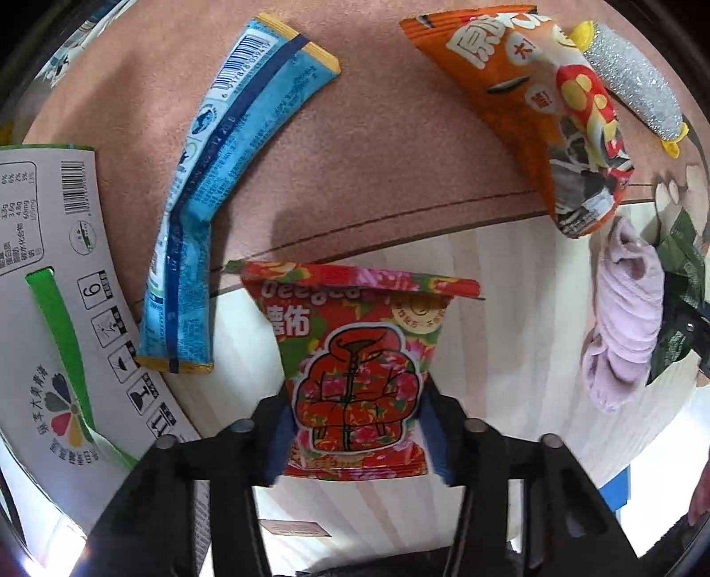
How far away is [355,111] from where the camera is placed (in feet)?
0.257

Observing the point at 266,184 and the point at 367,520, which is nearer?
the point at 266,184

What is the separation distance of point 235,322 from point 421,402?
88mm

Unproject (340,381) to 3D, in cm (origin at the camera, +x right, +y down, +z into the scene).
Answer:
(-0.6, 2.9, 9.5)

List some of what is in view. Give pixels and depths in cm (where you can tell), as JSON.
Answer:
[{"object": "orange panda packet", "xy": [546, 111]}, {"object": "blue packet", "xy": [222, 177], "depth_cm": 8.3}, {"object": "pink rug", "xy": [377, 155], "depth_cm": 8.5}, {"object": "red flowered snack packet", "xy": [355, 373], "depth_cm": 9.5}]

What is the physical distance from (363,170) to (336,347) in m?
0.062

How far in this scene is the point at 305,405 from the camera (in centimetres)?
9.7

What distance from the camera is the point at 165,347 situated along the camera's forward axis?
10.7 cm

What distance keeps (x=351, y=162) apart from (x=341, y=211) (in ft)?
0.059

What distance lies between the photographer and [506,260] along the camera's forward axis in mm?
98

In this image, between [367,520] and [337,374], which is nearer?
[337,374]

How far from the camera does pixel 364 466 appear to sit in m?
0.109

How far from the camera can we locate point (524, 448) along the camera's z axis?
6.7 cm

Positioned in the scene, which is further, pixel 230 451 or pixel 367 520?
pixel 367 520

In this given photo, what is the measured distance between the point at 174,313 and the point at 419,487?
18.5 centimetres

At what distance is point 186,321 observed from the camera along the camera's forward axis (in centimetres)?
10.6

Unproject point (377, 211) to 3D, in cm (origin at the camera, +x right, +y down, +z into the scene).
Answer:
(0.8, -3.2, 9.3)

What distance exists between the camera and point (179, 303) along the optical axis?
0.100 m
